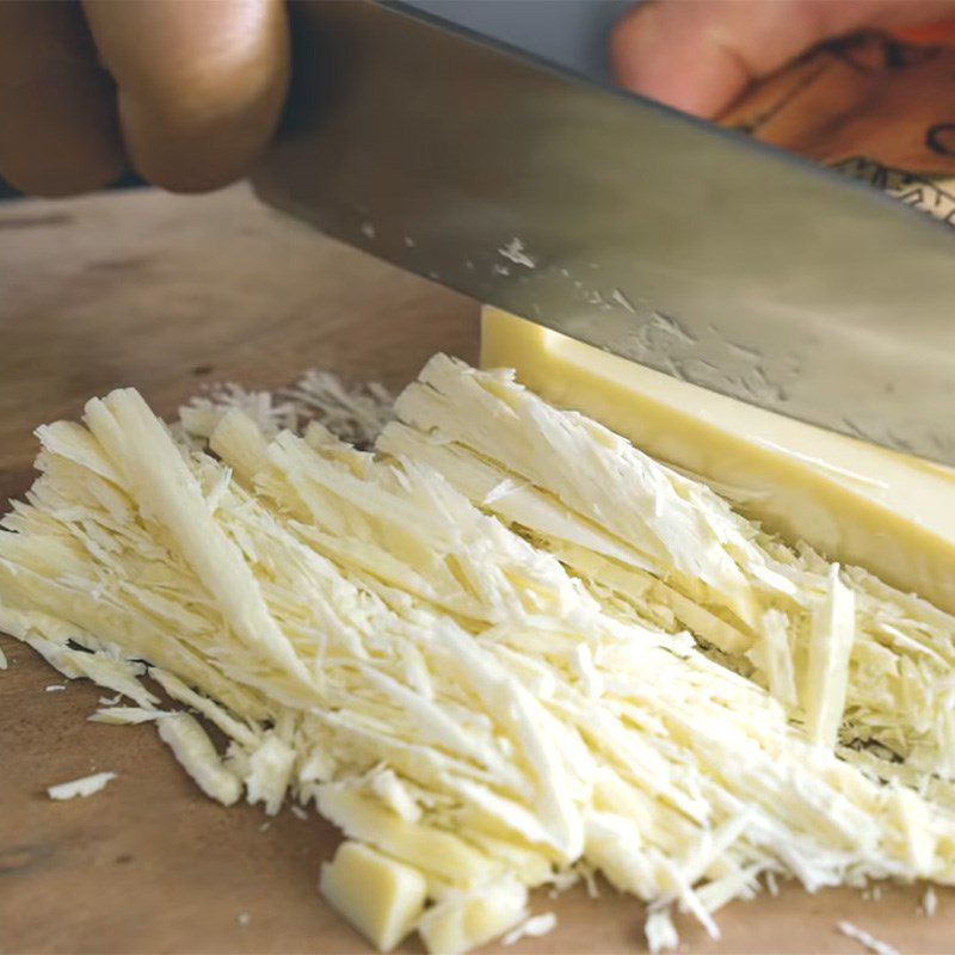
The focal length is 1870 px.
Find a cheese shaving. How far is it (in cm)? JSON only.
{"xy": [198, 757], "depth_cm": 25.6}
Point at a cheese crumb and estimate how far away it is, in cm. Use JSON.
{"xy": [80, 787], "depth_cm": 25.3}
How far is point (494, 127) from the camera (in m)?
0.284
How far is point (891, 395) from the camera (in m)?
0.276
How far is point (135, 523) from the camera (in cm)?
28.4
